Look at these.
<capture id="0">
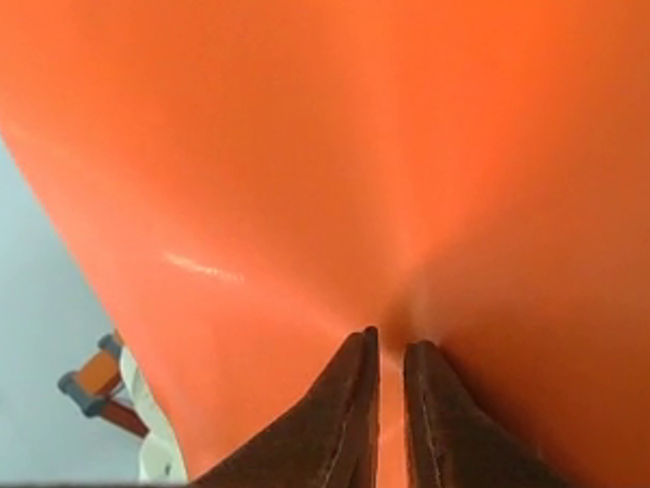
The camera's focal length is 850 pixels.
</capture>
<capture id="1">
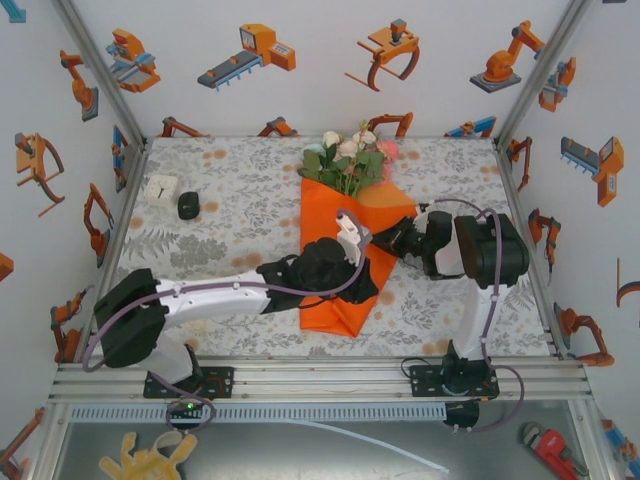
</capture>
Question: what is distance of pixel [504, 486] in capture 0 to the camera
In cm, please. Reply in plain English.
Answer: Pixel [504, 486] in capture 0 sits about 8.2 centimetres away.

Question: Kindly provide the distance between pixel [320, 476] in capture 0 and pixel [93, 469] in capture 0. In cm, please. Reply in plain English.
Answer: I'd say 87.6 centimetres.

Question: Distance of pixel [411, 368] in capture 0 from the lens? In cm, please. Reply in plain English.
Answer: Roughly 13.0 centimetres.

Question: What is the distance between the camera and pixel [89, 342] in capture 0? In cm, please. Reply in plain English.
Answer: Its depth is about 88.2 centimetres.

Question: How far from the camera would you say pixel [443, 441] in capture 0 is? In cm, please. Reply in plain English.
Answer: It's 9.6 centimetres away.

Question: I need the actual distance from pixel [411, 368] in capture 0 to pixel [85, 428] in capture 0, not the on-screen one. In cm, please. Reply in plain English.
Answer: 82.4 centimetres

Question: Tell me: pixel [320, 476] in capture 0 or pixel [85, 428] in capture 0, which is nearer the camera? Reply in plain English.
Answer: Pixel [320, 476] in capture 0 is closest.

